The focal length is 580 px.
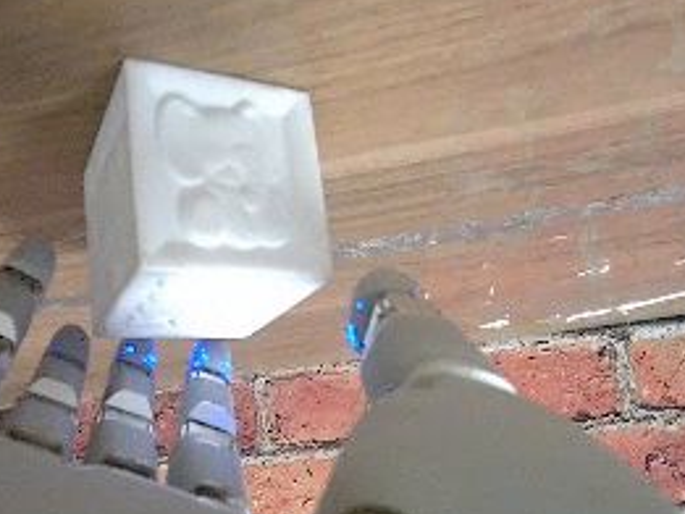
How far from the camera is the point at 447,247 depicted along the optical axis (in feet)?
1.005

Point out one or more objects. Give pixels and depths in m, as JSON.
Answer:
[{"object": "small white box", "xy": [208, 197], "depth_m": 0.132}]

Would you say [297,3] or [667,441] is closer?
[297,3]

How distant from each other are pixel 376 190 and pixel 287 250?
97 mm

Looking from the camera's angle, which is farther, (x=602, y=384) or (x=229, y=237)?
(x=602, y=384)

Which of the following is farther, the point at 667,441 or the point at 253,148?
the point at 667,441

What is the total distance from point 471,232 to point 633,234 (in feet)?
0.312

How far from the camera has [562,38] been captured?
0.176 meters

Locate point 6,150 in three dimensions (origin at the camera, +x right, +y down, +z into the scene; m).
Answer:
(-0.096, -0.029, 0.153)

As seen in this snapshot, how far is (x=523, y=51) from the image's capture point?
17.7 centimetres

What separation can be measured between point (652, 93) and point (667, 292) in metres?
0.304

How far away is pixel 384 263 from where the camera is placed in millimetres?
311

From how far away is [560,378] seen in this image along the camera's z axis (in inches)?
21.36

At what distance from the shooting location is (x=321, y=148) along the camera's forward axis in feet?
0.637

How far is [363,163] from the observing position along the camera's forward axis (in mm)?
211

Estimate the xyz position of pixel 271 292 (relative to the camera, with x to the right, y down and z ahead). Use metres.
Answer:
(-0.018, 0.008, 0.142)

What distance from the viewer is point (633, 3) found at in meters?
0.172

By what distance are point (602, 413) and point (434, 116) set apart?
41.4cm
